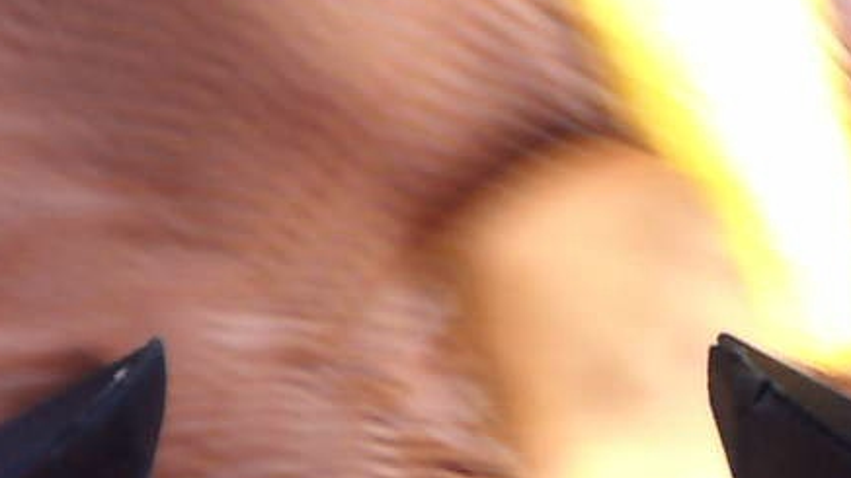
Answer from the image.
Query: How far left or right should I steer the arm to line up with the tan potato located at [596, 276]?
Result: Right by 3.6 centimeters
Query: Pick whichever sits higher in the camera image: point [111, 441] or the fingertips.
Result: The fingertips
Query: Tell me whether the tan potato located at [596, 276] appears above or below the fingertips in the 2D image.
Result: Above
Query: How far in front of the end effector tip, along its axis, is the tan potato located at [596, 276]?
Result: 7.2 centimeters
